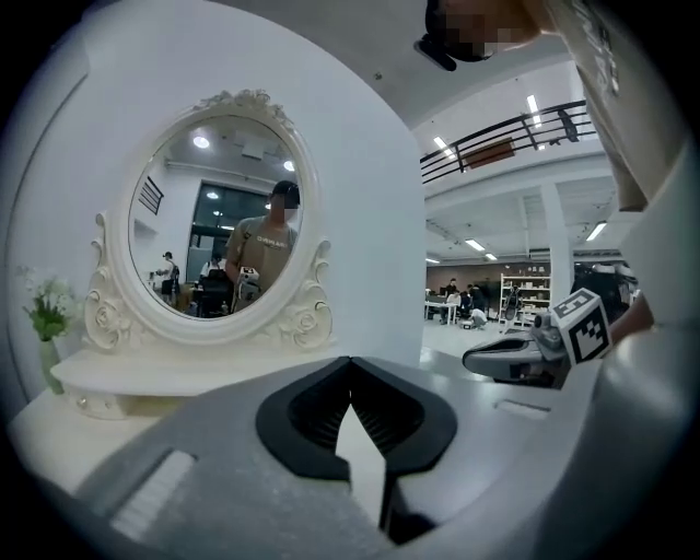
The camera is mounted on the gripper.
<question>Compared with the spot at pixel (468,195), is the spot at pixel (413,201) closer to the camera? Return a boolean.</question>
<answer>True</answer>
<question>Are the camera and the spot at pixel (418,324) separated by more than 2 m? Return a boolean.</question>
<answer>False</answer>
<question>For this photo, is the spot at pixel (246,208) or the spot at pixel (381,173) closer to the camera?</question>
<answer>The spot at pixel (246,208).</answer>
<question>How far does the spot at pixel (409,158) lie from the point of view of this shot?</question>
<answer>0.83 m.</answer>
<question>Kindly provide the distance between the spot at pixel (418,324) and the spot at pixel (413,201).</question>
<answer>0.65 m.</answer>
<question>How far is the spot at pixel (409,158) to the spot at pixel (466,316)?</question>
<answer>4.79 m.</answer>
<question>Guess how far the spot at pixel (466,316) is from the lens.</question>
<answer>4.08 m.</answer>
